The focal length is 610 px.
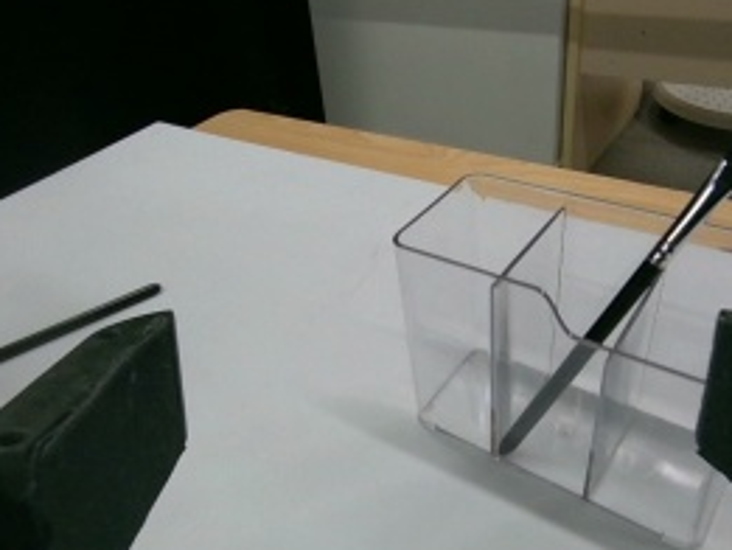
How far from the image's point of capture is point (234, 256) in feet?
1.383

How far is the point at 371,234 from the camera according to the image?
420 mm

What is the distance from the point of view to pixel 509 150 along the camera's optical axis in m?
1.591

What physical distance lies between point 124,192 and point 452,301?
39.4cm

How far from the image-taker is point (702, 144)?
5.502 ft

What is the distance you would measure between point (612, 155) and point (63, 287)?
5.256ft

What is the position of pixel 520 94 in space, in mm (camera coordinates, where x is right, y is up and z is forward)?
(376, 439, 1487)

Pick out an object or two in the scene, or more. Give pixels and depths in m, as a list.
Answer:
- brush [635,293]: 0.215 m
- stick [32,340]: 0.367 m
- organizer [593,385]: 0.198 m

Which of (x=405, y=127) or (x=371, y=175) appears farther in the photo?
(x=405, y=127)

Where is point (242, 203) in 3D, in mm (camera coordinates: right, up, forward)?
(-96, 55, 480)

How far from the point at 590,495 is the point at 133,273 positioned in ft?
1.058

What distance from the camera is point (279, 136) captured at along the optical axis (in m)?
0.630

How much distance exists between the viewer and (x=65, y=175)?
57.2cm

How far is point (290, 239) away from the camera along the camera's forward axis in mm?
427

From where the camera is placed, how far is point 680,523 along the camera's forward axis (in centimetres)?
21.0

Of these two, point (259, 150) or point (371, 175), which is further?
point (259, 150)

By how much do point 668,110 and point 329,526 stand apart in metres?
1.983

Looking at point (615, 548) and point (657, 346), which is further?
point (657, 346)
